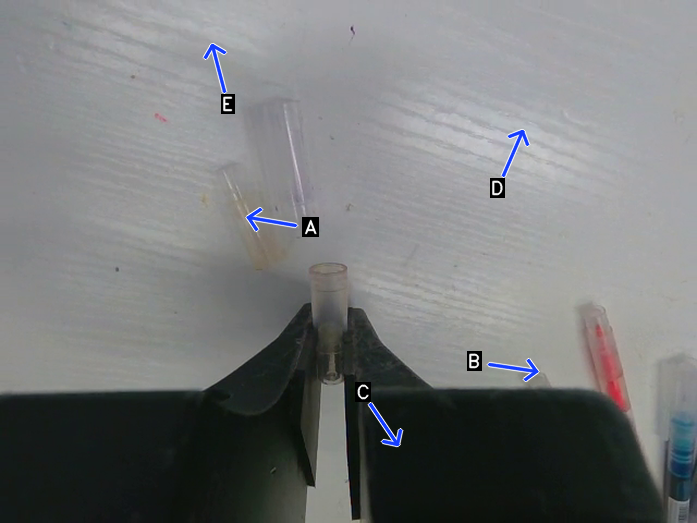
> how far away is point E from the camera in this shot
11.7 centimeters
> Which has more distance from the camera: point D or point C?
Point D
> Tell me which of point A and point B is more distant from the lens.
Point B
